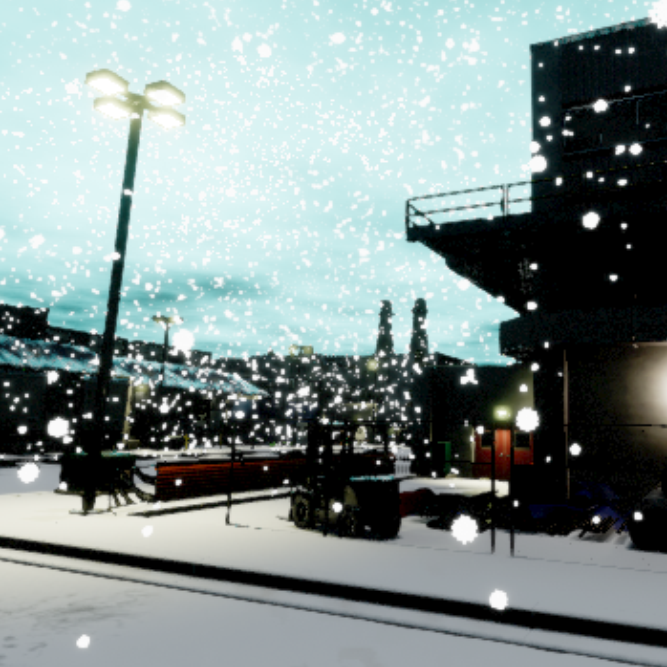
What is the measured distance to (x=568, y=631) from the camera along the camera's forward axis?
6.45 meters

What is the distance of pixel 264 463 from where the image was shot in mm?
20022

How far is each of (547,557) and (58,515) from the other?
1035cm

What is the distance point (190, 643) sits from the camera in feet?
22.4

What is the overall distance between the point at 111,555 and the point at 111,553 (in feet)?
0.10

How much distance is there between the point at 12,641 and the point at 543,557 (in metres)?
7.58

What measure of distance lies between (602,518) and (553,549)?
8.92 ft

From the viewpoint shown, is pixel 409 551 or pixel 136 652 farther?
pixel 409 551

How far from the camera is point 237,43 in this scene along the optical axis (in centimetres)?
884

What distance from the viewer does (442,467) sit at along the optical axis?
87.4 feet

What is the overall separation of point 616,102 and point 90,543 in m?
18.2

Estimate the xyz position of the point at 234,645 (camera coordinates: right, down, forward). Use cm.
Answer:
(-94, 320, 670)

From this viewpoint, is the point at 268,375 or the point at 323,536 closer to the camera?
the point at 323,536

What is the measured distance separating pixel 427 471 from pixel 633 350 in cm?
1262

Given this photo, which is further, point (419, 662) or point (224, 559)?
point (224, 559)

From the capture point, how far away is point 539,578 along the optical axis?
26.7 ft

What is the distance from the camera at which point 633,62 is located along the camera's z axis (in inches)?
702

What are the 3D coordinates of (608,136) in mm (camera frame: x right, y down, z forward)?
(8823, -6290, 18070)

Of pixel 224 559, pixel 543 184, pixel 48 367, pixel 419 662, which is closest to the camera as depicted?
pixel 419 662

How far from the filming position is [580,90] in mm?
18701

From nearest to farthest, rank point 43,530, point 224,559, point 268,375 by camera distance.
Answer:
point 224,559 < point 43,530 < point 268,375

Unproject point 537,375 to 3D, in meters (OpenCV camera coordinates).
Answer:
(6.34, 1.28, 17.96)

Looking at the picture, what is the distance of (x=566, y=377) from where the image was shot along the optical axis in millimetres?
17610
